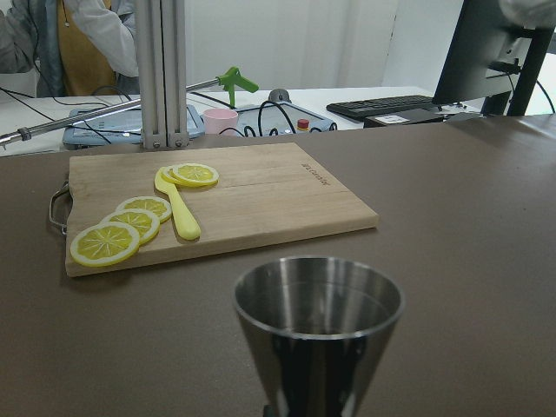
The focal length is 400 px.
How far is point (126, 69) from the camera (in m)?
1.14
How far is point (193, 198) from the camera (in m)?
0.47
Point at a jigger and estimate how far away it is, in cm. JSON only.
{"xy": [317, 316], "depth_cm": 13.4}
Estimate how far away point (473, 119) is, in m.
0.94
